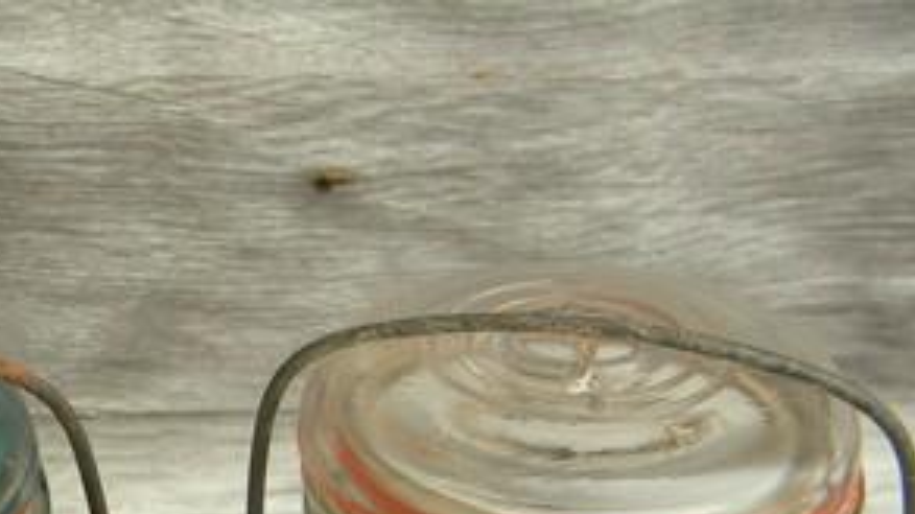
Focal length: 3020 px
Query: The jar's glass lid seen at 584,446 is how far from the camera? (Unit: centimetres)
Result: 38.5 cm
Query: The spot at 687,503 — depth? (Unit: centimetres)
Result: 37.6 cm
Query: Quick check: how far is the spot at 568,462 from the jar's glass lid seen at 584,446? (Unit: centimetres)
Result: 0.4 cm
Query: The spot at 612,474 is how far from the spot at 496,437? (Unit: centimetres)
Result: 1.7 cm
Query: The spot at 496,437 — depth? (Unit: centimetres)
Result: 38.8 cm
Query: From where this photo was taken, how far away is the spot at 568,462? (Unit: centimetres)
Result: 38.2 cm
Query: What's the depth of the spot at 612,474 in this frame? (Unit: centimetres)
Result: 37.9 cm
